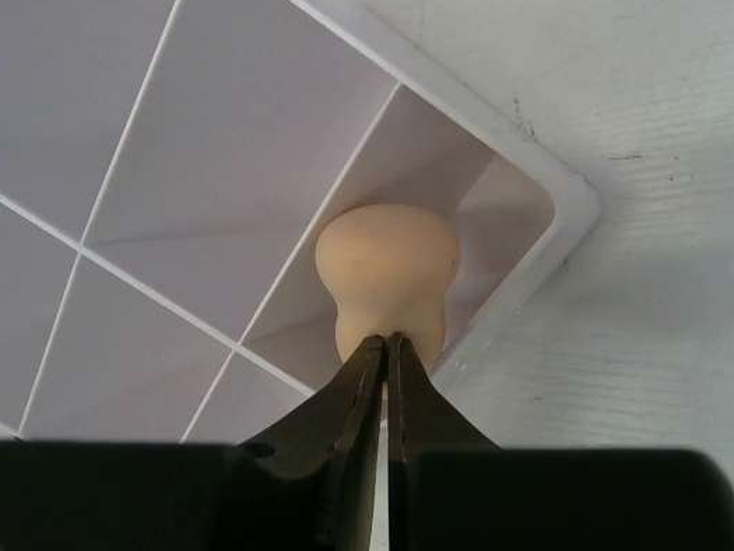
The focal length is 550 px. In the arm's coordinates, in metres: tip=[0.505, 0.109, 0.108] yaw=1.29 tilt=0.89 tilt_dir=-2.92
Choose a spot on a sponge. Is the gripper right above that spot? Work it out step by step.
Sponge: pixel (387, 272)
Spot straight below the gripper: (502, 309)
Offset right in the picture ≈ 0.003 m
Offset up in the picture ≈ 0.023 m
Picture right, in the arm's axes = (cos(yaw), sin(yaw)) = (cos(1.29), sin(1.29)) = (0.277, 0.961)
Picture up, in the arm's axes = (-sin(yaw), cos(yaw)) = (-0.961, 0.277)
Move = offset right × picture right + offset up × picture up = 0.003 × (0.277, 0.961) + 0.023 × (-0.961, 0.277) = (-0.021, 0.009) m
Target = tip + move = (0.505, 0.109) + (-0.021, 0.009) = (0.484, 0.118) m
Distance to move = √((-0.021)² + 0.009²) = 0.023 m
Lined up (within 0.02 m)? 0.023 ≥ 0.02, so no
